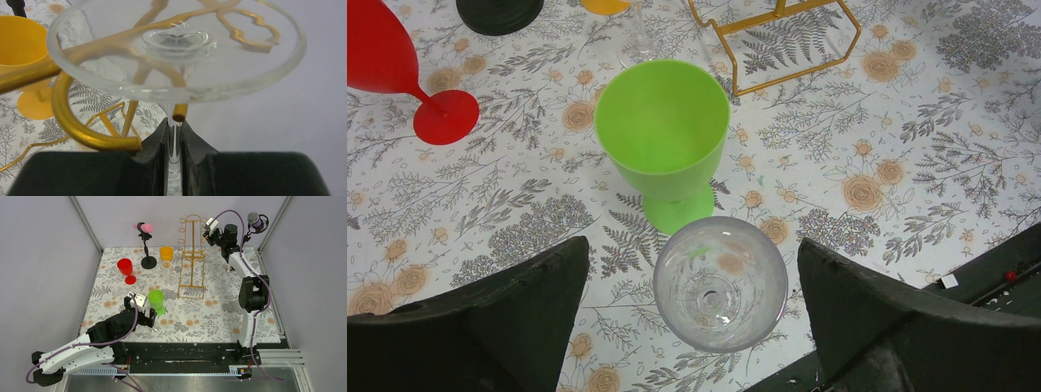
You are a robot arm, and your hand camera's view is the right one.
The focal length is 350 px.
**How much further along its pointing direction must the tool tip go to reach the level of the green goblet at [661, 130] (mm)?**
144 mm

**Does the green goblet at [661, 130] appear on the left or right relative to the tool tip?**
left

